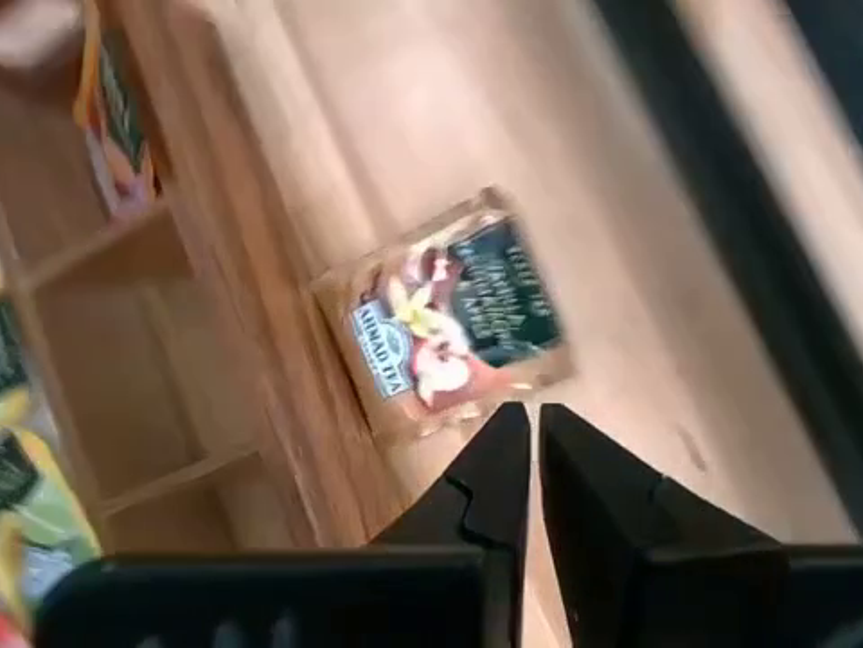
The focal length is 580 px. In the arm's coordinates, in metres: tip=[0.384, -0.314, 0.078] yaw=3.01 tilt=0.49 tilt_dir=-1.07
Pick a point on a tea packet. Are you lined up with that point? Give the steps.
Tea packet: at (441, 306)
Where the gripper would land: (591, 393)
Error right in the picture ~ -0.050 m
Error up in the picture ~ 0.027 m
Picture right, in the arm's axes = (cos(yaw), sin(yaw)) = (cos(3.01), sin(3.01)) = (-0.991, 0.131)
Picture up, in the arm's axes = (-sin(yaw), cos(yaw)) = (-0.131, -0.991)
Move = error right * picture right + error up * picture up = -0.050 * (-0.991, 0.131) + 0.027 * (-0.131, -0.991) = (0.046, -0.033) m
New position = tip + move = (0.384, -0.314) + (0.046, -0.033) = (0.430, -0.347) m
Length of the move = sqrt(0.046**2 + (-0.033)**2) = 0.057 m
Lined up (within 0.02 m)? 0.057 >= 0.02, so no
